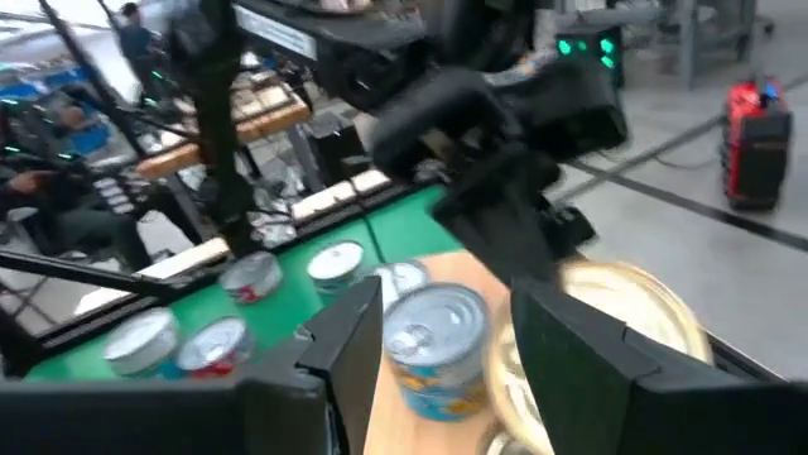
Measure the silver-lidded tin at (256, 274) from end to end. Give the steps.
Real size ≈ 8.4 cm
Endpoints: (229, 293), (277, 261)
Size in pixels = √((277 - 229)² + (293 - 261)²) = 58 px
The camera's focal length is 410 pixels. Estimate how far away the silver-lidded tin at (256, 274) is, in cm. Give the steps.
Distance = focal length · real size / size in pixels = 410 · 8.4 / 58 = 59.4 cm
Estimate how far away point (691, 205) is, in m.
2.01
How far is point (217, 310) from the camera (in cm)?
63.9
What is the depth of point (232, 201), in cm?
63.7
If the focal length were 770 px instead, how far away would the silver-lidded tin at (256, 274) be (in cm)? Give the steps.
Distance = focal length · real size / size in pixels = 770 · 8.4 / 58 = 111.5 cm
